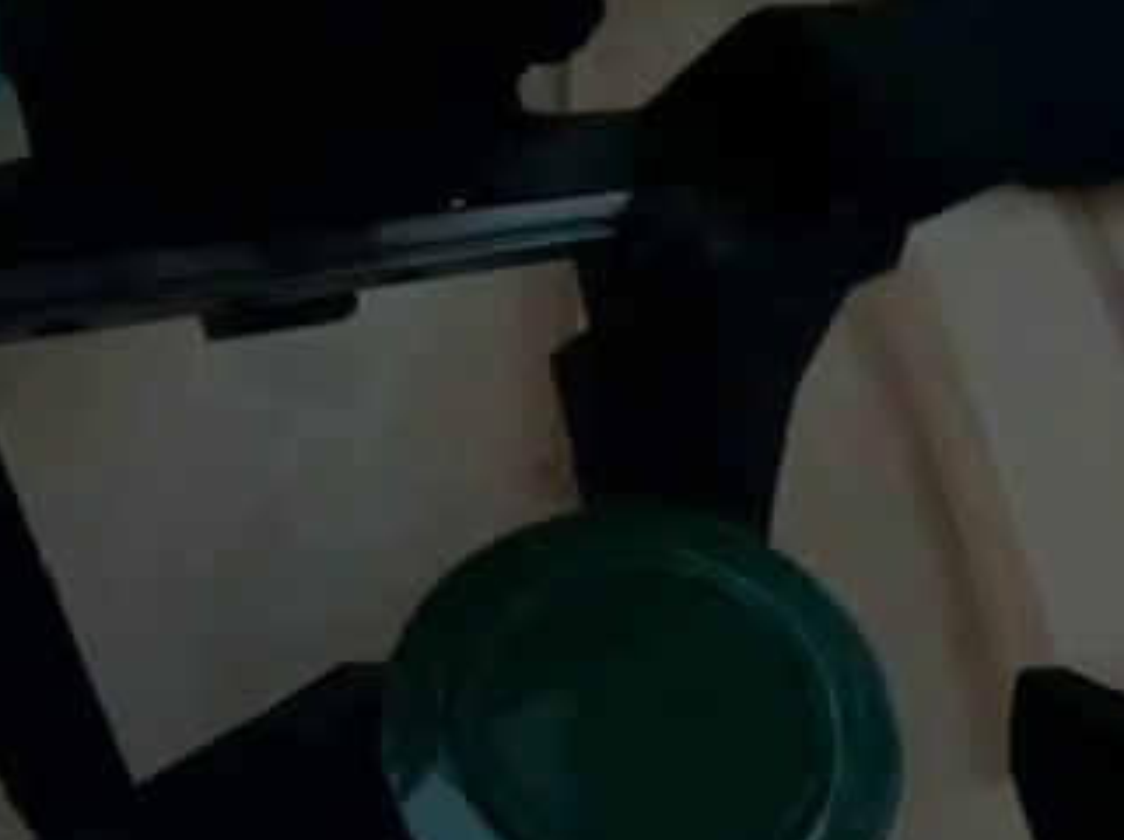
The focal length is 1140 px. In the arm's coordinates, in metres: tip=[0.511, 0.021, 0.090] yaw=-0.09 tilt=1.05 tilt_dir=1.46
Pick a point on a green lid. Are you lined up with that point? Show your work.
Green lid: pixel (642, 719)
Spot straight below the gripper: (725, 708)
Gap right in the picture ≈ -0.009 m
Gap up in the picture ≈ -0.006 m
Picture right, in the arm's axes = (cos(yaw), sin(yaw)) = (cos(-0.09), sin(-0.09)) = (0.996, -0.090)
Picture up, in the arm's axes = (-sin(yaw), cos(yaw)) = (0.090, 0.996)
Move = gap right * picture right + gap up * picture up = -0.009 * (0.996, -0.090) + (-0.006) * (0.090, 0.996) = (-0.010, -0.005) m
New position = tip + move = (0.511, 0.021) + (-0.010, -0.005) = (0.501, 0.016) m
Length of the move = sqrt((-0.010)^2 + (-0.005)^2) = 0.011 m
Lined up (within 0.02 m)? 0.011 < 0.02, so yes
